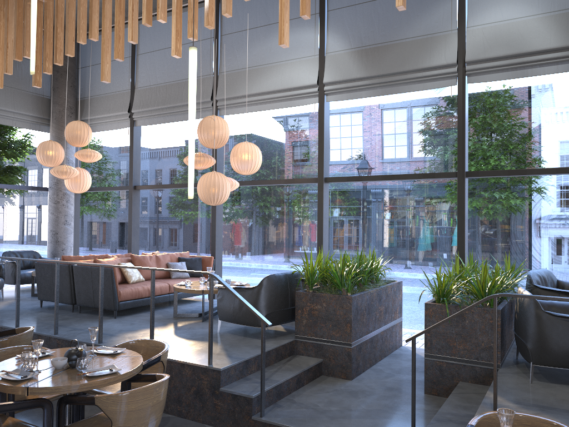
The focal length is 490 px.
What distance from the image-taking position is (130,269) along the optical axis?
737 cm

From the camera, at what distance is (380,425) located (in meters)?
4.10

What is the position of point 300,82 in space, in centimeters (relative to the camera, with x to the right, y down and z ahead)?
(25, -205, 774)

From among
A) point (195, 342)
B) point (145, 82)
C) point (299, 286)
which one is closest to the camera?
point (195, 342)

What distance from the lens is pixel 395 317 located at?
6.61m

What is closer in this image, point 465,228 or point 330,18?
point 465,228

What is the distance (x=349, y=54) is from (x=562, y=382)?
17.0ft

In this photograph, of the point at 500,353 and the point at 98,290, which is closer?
the point at 500,353

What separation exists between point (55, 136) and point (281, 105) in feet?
16.8

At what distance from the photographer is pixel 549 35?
6.02 meters

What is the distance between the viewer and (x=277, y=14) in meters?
8.06

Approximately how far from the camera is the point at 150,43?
9.51m

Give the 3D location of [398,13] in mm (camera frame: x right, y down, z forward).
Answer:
(1628, -2848, 7026)

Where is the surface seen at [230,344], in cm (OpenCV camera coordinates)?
(-59, 142, 534)

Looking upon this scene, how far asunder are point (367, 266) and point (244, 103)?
151 inches

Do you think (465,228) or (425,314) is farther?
(465,228)

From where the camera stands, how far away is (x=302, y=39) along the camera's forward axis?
7.81 m

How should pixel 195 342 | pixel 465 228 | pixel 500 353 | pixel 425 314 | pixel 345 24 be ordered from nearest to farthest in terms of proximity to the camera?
pixel 500 353
pixel 425 314
pixel 195 342
pixel 465 228
pixel 345 24

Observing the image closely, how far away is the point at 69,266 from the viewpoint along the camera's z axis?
7.07 m

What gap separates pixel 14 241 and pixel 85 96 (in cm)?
3671

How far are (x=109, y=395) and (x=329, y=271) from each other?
3.15 meters

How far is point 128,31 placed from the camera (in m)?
5.79

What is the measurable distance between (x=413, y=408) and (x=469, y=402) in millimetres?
821
